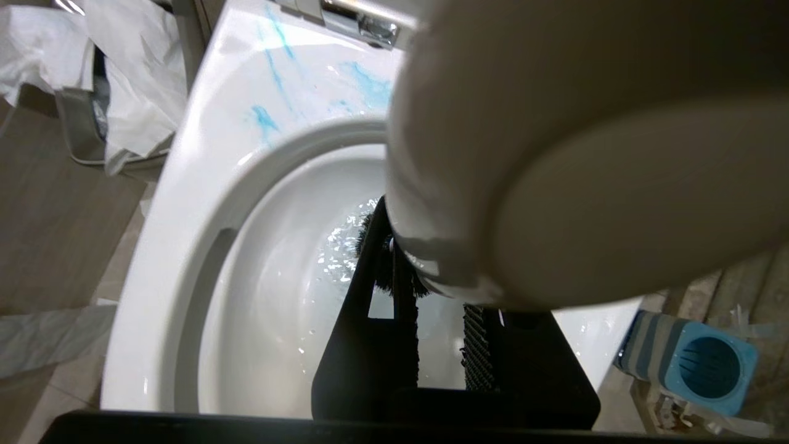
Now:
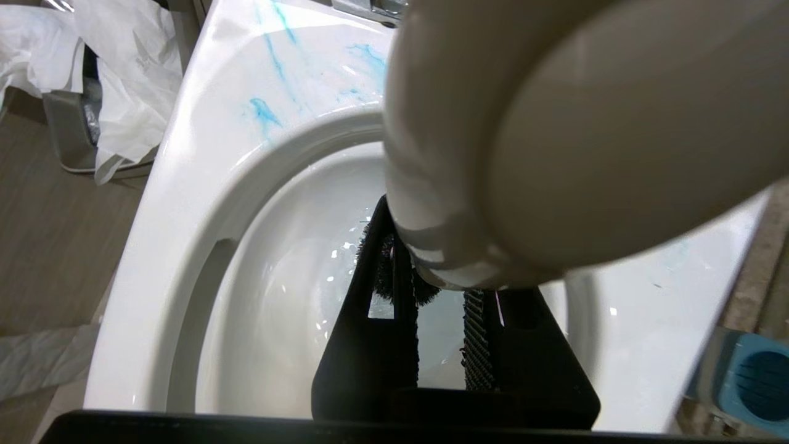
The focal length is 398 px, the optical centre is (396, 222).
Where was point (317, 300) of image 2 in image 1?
[307, 284]
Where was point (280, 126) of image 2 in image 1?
[278, 131]
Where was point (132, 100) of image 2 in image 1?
[138, 98]
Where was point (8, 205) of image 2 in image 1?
[17, 192]
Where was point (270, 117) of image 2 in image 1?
[270, 123]
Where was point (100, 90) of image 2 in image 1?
[107, 88]
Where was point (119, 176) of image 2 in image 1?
[125, 168]
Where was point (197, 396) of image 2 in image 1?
[200, 366]
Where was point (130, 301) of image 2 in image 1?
[145, 281]
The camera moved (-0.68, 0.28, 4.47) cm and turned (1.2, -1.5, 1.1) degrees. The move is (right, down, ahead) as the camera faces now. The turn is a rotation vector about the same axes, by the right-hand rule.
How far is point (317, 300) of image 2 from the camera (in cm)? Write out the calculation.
Same point in image 1: (307, 284)
Lens distortion: small
Corrected for the turn = (307, 284) rotated by (-1.2, 1.5, -1.1) degrees = (319, 294)
Parallax in y = 294 − 300 = -6 px, too small to triangulate
Estimated depth ≈ 40.1 cm
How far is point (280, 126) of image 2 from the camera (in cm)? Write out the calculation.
Same point in image 1: (278, 131)
Lens distortion: small
Corrected for the turn = (278, 131) rotated by (-1.2, 1.5, -1.1) degrees = (288, 143)
Parallax in y = 143 − 126 = 17 px
Pixels from centre = 143 − 222 = -79 px
Depth = (focal length × move down − pixels from centre × move ahead) ÷ parallax = (398 × 0.28 − (-79) × 4.47) ÷ 17 = (111.44 − (-353.13)) ÷ 17 = 464.57 ÷ 17 = 27.3 cm
